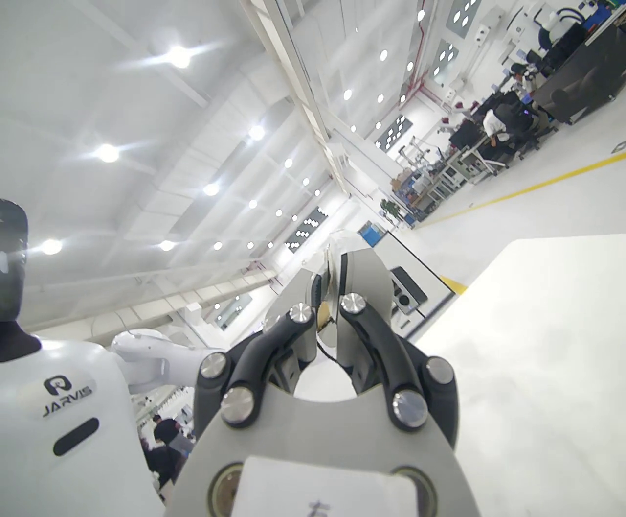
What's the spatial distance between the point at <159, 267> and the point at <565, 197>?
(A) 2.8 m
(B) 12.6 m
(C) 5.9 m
(C) 5.9 m
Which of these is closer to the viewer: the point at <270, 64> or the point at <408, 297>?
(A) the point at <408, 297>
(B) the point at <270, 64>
(A) the point at <408, 297>
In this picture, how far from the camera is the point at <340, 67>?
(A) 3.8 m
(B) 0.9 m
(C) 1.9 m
(A) 3.8 m
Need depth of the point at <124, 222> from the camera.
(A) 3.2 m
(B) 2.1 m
(A) 3.2 m
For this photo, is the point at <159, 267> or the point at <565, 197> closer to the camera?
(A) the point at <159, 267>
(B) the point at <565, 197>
(B) the point at <565, 197>
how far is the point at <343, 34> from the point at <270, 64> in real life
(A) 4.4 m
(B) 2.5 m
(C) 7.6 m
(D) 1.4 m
(D) 1.4 m
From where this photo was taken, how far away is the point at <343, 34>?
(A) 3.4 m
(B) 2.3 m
(A) 3.4 m
